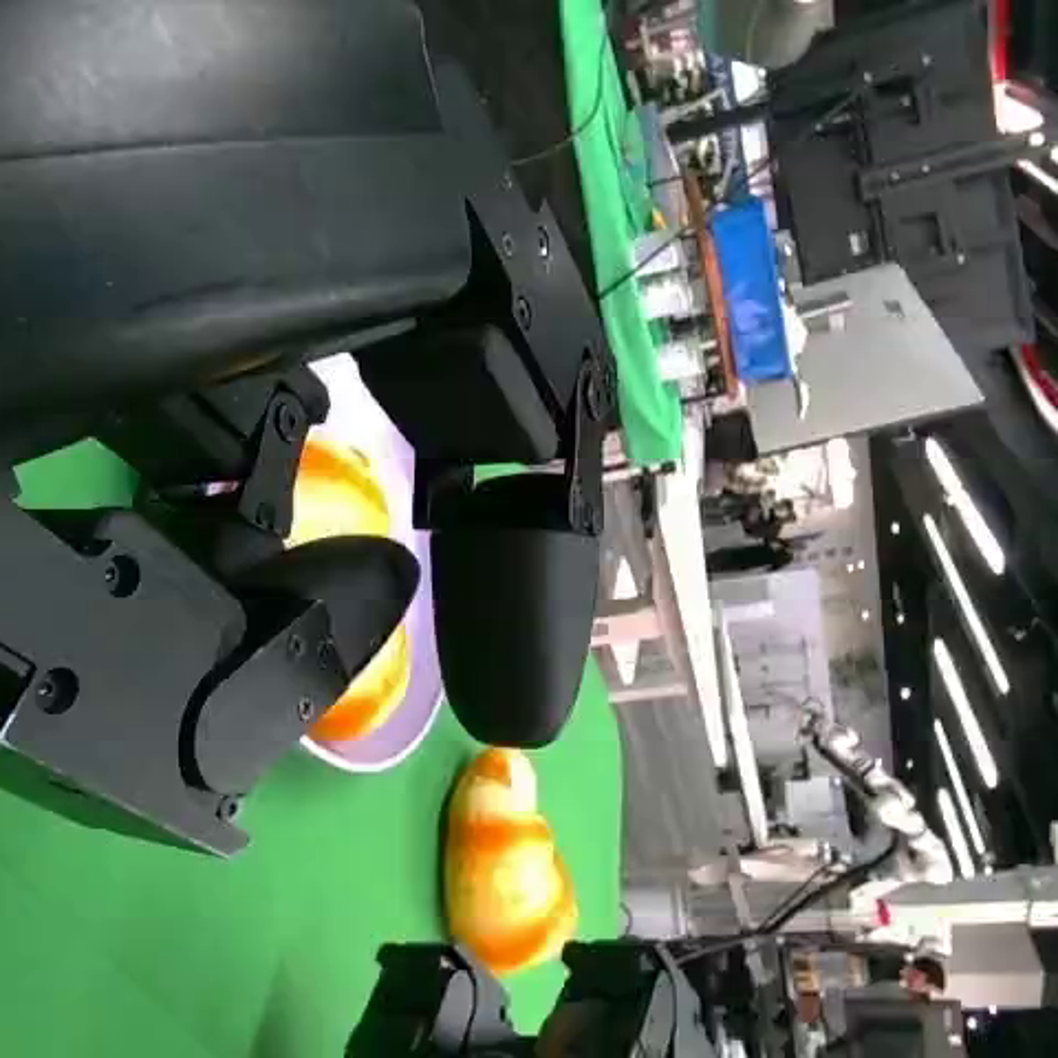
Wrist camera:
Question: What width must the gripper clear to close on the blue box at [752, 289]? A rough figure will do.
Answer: Roughly 7 cm

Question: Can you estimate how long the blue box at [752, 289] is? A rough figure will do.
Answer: Roughly 26 cm

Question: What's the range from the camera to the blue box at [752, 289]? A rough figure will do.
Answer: Roughly 116 cm

